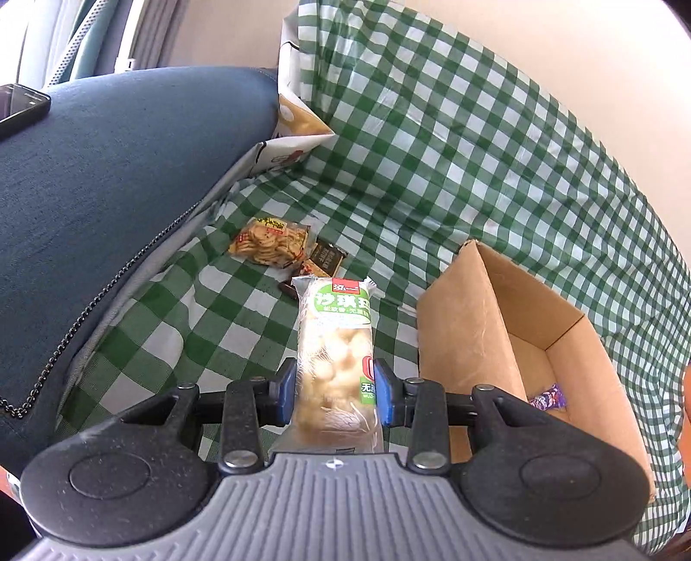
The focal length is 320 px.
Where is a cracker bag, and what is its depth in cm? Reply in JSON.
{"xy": [270, 240], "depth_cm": 35.1}
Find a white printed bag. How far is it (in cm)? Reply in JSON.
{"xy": [294, 125], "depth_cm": 46.2}
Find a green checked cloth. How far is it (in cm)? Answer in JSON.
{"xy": [432, 143], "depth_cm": 52.3}
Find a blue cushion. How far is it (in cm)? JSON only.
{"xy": [108, 207], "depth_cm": 18.0}
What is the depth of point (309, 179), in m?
0.591
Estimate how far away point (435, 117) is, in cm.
51.7
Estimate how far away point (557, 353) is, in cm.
45.5
